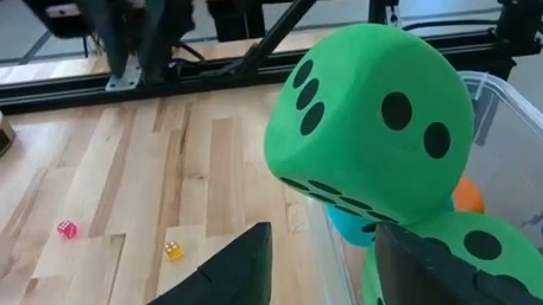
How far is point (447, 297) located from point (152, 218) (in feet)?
1.344

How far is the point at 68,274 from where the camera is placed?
0.390m

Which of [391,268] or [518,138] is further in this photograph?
[518,138]

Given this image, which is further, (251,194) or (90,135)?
(90,135)

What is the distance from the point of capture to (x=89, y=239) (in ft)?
1.387

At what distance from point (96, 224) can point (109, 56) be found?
20.9 cm

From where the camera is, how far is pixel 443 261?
3.01 inches

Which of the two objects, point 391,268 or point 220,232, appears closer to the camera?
point 391,268

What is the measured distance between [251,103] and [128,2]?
10.69 inches

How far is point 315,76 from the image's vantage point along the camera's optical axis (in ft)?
0.625

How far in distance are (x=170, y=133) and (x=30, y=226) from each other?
206mm

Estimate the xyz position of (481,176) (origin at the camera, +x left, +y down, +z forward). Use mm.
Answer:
(-196, 22, 346)

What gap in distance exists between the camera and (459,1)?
2996 mm

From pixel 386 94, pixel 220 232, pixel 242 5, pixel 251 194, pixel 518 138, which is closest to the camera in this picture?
pixel 386 94

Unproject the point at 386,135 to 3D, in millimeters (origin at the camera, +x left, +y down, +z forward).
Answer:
(-49, -7, 161)

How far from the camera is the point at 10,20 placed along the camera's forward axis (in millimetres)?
3574

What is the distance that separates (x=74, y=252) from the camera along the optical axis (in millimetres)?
410

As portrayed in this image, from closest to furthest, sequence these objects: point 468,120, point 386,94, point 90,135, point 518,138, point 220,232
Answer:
point 386,94
point 468,120
point 518,138
point 220,232
point 90,135

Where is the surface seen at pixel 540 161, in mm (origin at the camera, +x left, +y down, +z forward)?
(-200, 7, 275)

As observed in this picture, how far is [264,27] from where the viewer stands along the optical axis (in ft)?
3.066

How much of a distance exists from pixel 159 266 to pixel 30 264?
14.0 centimetres

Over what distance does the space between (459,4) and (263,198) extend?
317.5cm

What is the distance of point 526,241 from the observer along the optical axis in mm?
181
